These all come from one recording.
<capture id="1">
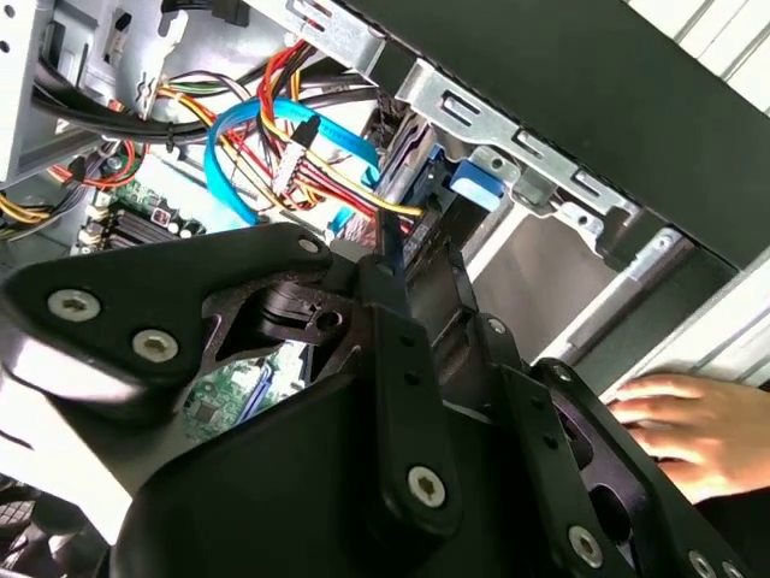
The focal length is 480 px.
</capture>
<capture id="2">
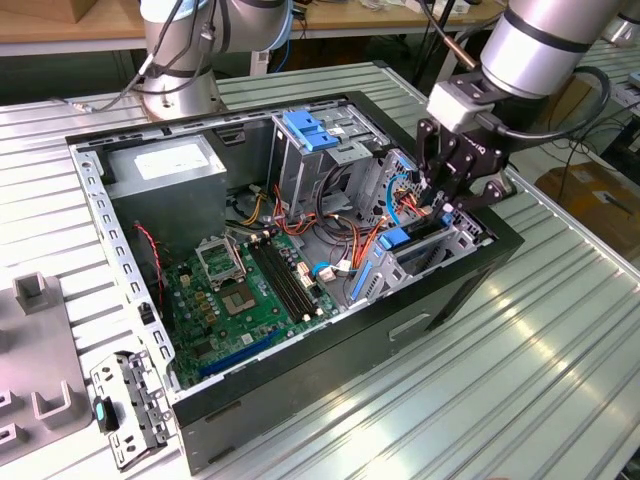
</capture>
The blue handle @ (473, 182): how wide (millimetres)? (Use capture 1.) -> around 10 mm
